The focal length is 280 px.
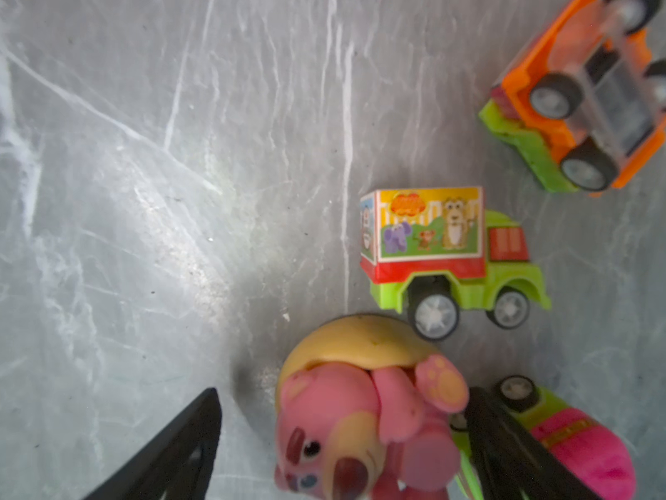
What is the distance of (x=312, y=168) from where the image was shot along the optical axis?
9.3 centimetres

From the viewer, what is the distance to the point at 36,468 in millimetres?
112

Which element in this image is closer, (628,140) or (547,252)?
(628,140)

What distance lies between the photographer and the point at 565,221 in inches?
3.94

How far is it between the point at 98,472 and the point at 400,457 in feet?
0.387

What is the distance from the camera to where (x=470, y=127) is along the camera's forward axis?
0.303 feet

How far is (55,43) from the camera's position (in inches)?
3.30

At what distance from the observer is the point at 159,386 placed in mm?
107

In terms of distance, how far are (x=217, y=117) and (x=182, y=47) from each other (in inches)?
0.82

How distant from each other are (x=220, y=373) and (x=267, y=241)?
5.0 centimetres

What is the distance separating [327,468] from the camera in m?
0.072

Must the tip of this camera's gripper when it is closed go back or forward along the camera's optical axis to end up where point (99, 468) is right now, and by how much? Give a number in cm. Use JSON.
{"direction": "forward", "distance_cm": 1.7}

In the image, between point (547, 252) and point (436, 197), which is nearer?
point (436, 197)

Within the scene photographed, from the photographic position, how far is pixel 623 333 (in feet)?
0.363

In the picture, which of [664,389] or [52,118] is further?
[664,389]

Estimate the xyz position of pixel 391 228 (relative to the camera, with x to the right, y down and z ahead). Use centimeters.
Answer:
(1.5, -0.5, 7.1)

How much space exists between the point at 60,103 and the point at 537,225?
6.37 inches

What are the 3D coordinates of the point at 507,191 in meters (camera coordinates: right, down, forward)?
(0.062, -0.019, 0.097)

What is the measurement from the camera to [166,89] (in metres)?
0.087

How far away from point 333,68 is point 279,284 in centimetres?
6.9

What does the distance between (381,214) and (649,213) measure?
11.1 cm

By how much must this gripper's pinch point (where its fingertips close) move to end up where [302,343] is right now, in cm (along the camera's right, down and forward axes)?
(-1.3, -1.7, 0.3)

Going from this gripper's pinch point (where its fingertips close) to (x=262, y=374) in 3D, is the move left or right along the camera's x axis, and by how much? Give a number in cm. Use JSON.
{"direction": "left", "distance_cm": 2.9}

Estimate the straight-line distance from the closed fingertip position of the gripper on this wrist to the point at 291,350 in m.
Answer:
0.024

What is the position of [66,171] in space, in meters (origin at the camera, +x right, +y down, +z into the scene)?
(-0.084, -0.023, 0.091)
